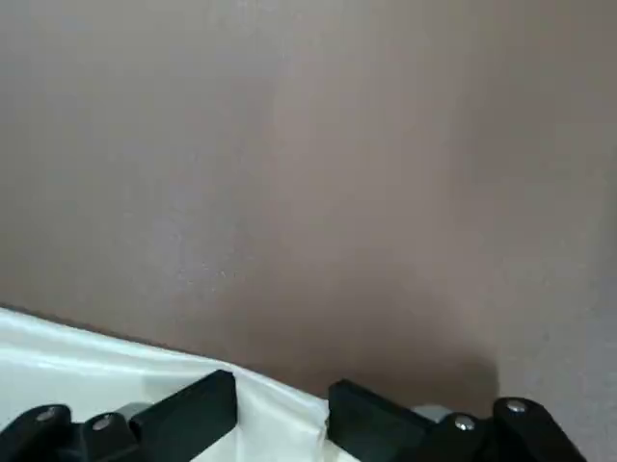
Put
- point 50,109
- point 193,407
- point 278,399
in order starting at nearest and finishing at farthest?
point 193,407 < point 278,399 < point 50,109

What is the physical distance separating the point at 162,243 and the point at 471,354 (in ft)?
0.395

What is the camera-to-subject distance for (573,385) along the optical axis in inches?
4.59

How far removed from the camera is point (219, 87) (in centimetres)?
14.2

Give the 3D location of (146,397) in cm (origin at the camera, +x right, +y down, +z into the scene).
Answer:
(-6.3, 6.4, 14.3)

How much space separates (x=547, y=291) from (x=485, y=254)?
0.86 inches

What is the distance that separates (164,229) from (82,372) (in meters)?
0.067

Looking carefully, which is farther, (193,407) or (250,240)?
(250,240)

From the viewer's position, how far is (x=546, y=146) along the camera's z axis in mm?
118

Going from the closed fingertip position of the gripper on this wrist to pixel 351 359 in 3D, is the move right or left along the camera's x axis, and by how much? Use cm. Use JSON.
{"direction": "right", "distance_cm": 2.3}

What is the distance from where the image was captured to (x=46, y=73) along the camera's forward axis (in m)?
0.159

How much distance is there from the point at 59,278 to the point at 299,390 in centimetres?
11.2

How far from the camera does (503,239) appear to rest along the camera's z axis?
0.396ft

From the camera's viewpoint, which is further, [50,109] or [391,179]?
[50,109]

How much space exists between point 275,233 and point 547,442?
0.098m

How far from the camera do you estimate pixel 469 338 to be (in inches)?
4.85

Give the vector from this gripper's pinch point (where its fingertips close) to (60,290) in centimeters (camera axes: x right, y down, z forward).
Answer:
(-9.8, -3.0, 0.2)

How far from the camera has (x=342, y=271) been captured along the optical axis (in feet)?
0.434

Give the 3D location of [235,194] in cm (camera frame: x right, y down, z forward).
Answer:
(-2.8, -1.4, 14.1)

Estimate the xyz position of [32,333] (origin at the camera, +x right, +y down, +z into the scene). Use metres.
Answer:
(-0.115, 0.042, 0.154)

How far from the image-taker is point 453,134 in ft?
0.407

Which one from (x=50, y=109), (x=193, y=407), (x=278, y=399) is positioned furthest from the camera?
(x=50, y=109)

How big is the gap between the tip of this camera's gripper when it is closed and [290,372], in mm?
20

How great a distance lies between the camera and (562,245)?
0.117 m

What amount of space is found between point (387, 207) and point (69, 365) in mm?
140
